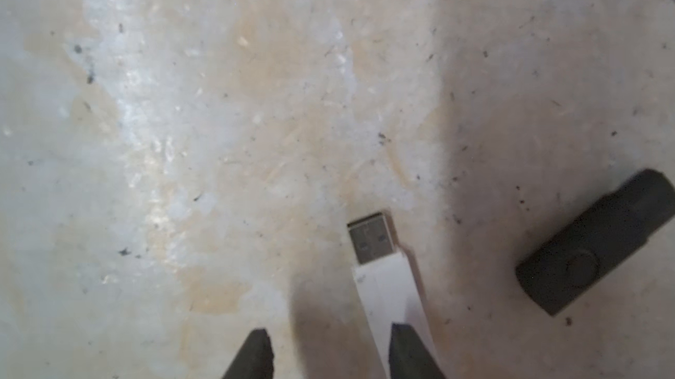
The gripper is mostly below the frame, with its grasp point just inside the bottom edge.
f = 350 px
vertical offset, wrist-cam image, gripper line to the white usb drive at [386, 289]
Measure in cm. Answer in JSON. Positive means up.
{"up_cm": 0.3}
How far is the black drive at [598, 239] from the tool's pointing line, up or down, in the wrist camera image (cm)? Answer in JSON. Use signs: + is up.
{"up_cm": 1.7}
What is the depth value of the white usb drive at [386, 289] (cm)? Answer in JSON.
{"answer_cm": 11.1}
Is the gripper to the left of the black drive at [598, 239] in the image? Answer in JSON.
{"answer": true}
What's the horizontal offset of the white usb drive at [386, 289] from the tool tip in this view (cm)? Answer in JSON. Positive means right.
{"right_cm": 1.8}
